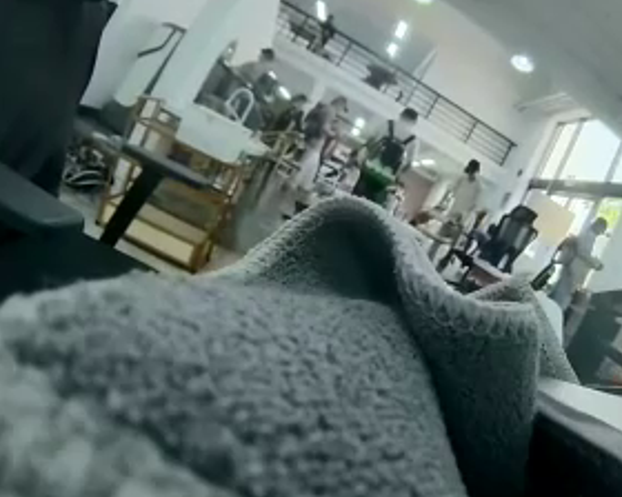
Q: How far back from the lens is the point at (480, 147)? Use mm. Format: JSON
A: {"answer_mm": 4249}
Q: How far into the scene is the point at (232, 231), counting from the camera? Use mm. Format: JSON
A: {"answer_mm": 2702}
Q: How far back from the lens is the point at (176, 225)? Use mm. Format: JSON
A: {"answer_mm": 2234}
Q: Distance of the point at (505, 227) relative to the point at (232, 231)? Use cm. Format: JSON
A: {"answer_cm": 239.5}
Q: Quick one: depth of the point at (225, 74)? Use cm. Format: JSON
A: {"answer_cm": 313.1}
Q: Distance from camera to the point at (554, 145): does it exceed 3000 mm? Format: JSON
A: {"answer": true}
